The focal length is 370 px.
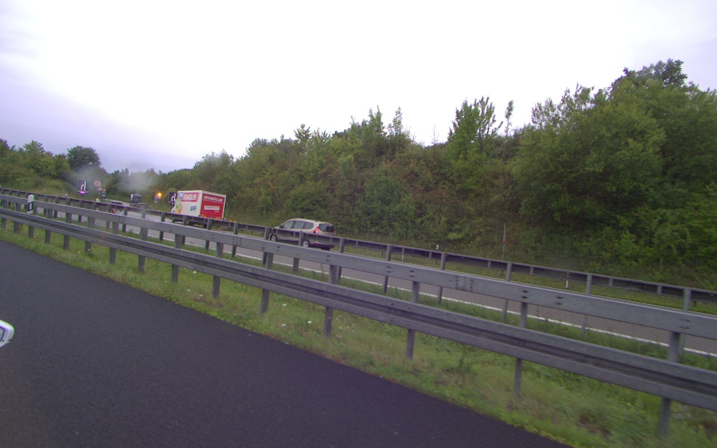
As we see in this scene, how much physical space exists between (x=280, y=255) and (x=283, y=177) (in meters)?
40.1

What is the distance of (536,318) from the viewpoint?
731 cm

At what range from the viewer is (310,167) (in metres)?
40.2

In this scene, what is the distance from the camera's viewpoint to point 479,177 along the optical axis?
109 feet

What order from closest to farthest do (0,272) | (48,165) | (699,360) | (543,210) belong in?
1. (699,360)
2. (0,272)
3. (543,210)
4. (48,165)

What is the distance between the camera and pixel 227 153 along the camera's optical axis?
58.5 meters

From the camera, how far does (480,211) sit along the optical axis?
95.6 ft

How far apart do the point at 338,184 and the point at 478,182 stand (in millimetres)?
13398

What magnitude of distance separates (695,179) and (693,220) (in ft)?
29.6

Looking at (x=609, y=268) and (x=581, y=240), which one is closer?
(x=609, y=268)

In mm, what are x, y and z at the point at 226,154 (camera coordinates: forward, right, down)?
(53392, -19376, -11114)

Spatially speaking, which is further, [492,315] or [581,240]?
[581,240]

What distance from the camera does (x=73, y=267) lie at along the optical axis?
308 inches

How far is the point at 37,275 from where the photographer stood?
663 centimetres

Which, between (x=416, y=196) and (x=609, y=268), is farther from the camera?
(x=416, y=196)

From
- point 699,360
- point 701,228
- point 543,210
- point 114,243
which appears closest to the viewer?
point 699,360

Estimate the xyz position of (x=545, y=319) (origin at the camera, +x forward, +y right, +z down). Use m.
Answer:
(7.90, 3.97, 1.77)

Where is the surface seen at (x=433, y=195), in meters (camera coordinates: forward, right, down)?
(30.59, 6.09, -3.04)

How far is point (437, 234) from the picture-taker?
27.8 meters

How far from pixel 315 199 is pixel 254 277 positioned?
3155 cm

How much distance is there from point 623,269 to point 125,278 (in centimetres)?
2371

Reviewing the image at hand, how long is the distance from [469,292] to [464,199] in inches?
1156

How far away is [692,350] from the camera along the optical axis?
259 inches
